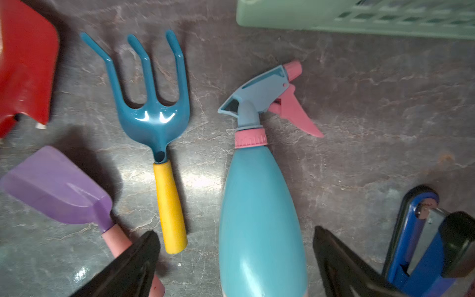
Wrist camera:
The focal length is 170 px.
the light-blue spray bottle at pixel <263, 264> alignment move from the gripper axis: 0.02 m to the right; 0.05 m down
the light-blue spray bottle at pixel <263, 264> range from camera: 0.13 m
